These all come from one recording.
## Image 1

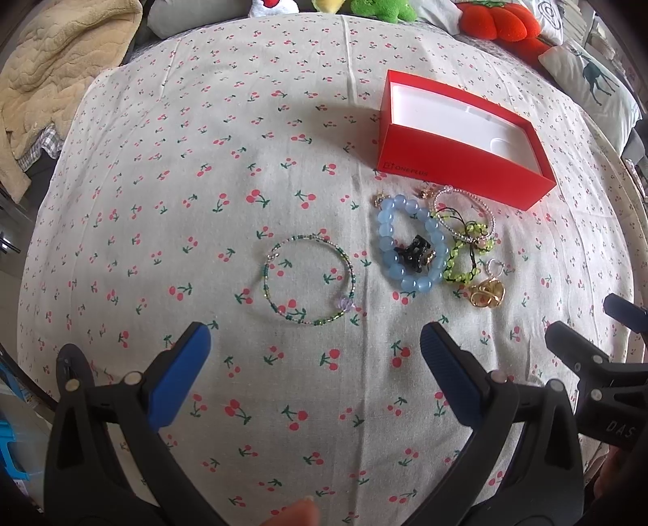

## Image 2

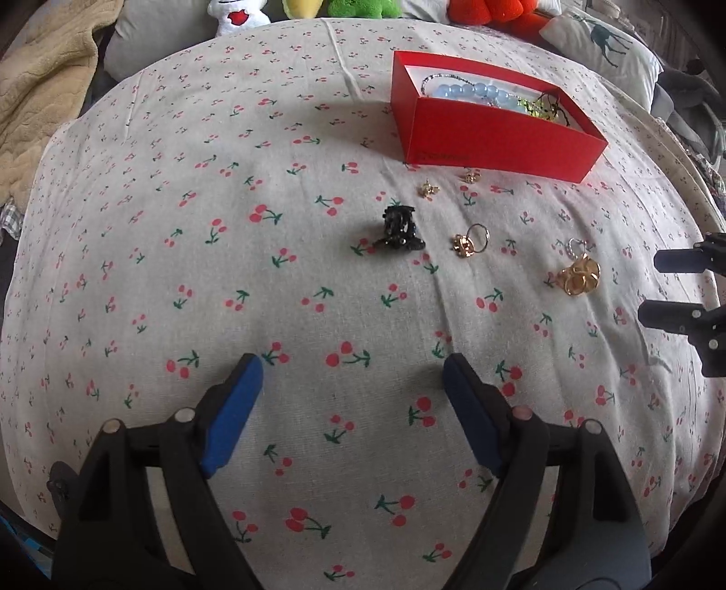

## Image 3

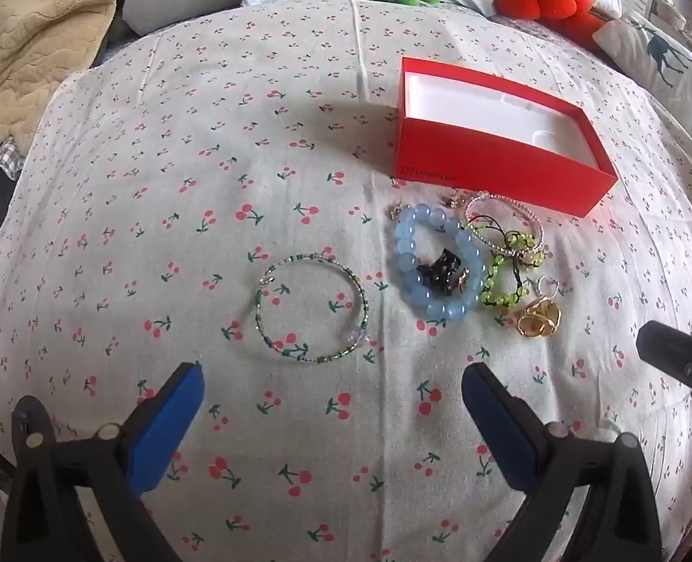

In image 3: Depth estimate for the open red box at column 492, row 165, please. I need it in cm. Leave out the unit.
18.4

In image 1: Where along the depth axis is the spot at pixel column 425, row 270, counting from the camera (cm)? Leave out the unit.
16.7

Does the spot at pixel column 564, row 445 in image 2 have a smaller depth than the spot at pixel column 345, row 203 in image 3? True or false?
True

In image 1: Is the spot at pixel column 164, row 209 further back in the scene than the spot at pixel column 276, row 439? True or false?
True

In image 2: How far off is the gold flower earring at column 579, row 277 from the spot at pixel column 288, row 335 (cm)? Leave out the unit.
16.4

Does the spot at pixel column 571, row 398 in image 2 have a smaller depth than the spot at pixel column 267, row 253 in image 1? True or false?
True

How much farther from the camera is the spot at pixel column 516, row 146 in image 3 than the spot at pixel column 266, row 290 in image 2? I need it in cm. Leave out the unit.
3.5

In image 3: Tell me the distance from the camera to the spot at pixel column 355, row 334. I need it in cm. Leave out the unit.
15.8

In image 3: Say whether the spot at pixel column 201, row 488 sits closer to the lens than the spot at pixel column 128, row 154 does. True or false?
True

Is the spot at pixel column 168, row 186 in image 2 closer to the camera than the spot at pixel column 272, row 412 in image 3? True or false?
False

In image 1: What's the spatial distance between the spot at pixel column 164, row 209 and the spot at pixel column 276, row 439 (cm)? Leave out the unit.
19.5

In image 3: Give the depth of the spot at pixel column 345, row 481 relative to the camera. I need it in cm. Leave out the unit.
12.0

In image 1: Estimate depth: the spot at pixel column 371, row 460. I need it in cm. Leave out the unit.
11.0

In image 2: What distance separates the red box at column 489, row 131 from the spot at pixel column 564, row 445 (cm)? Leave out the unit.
18.3

